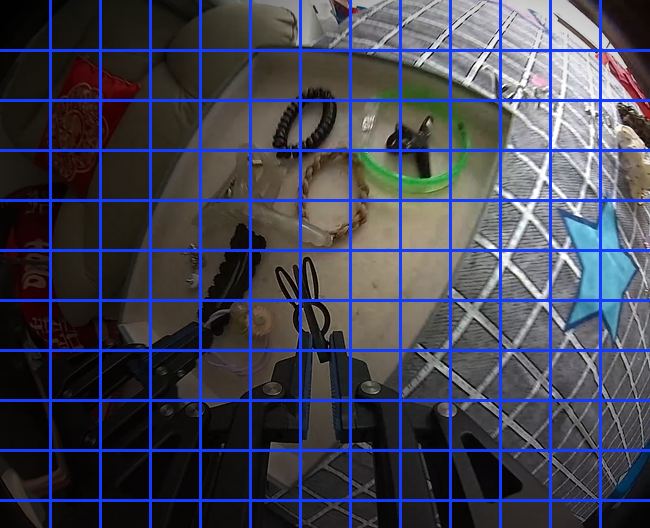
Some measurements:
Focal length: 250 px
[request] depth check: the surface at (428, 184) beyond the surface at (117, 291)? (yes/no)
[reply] no
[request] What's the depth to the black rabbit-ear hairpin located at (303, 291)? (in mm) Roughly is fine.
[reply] 136
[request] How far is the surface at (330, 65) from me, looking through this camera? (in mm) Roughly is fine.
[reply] 141
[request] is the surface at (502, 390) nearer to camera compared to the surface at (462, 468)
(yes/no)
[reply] no
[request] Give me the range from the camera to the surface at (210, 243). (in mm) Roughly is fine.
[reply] 183
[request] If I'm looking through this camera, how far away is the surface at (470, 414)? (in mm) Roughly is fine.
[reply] 130
